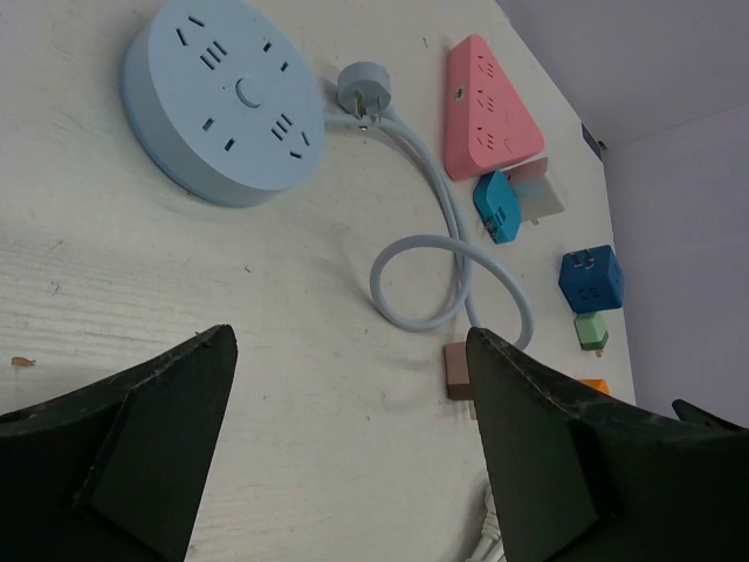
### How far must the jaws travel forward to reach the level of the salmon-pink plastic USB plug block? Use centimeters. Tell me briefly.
Looks like 29.2cm.

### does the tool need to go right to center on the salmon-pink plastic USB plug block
yes

